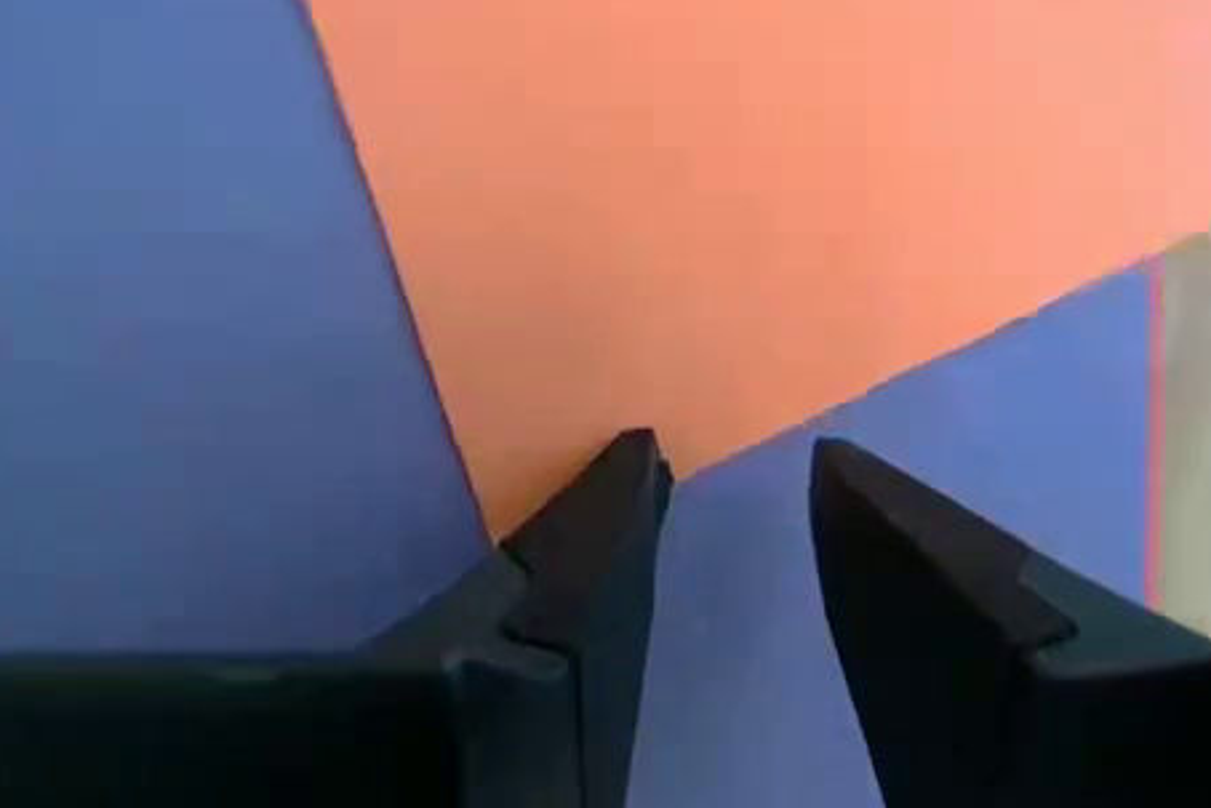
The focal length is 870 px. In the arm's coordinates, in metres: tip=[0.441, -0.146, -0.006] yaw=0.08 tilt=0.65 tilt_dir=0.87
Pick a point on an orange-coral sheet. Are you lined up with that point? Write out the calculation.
Orange-coral sheet: pixel (814, 142)
Where the gripper would land if lowered vertically: (713, 484)
Offset right in the image ≈ 0.012 m
Offset up in the image ≈ 0.046 m
Image right, in the arm's axes = (cos(yaw), sin(yaw)) = (cos(0.08), sin(0.08)) = (0.997, 0.080)
Image up, in the arm's axes = (-sin(yaw), cos(yaw)) = (-0.080, 0.997)
Move = offset right × image right + offset up × image up = 0.012 × (0.997, 0.080) + 0.046 × (-0.080, 0.997) = (0.008, 0.047) m
Target = tip + move = (0.441, -0.146) + (0.008, 0.047) = (0.449, -0.099) m
Length of the move = √(0.008² + 0.047²) = 0.048 m
Lined up (within 0.02 m)? 0.048 ≥ 0.02, so no
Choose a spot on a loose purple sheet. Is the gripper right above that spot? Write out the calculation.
Loose purple sheet: pixel (94, 249)
Where the gripper would land if lowered vertically: (713, 484)
Offset right in the image ≈ -0.071 m
Offset up in the image ≈ 0.027 m
Image right, in the arm's axes = (cos(yaw), sin(yaw)) = (cos(0.08), sin(0.08)) = (0.997, 0.080)
Image up, in the arm's axes = (-sin(yaw), cos(yaw)) = (-0.080, 0.997)
Move = offset right × image right + offset up × image up = -0.071 × (0.997, 0.080) + 0.027 × (-0.080, 0.997) = (-0.073, 0.021) m
Target = tip + move = (0.441, -0.146) + (-0.073, 0.021) = (0.368, -0.125) m
Length of the move = √((-0.073)² + 0.021²) = 0.076 m
Lined up (within 0.02 m)? 0.076 ≥ 0.02, so no
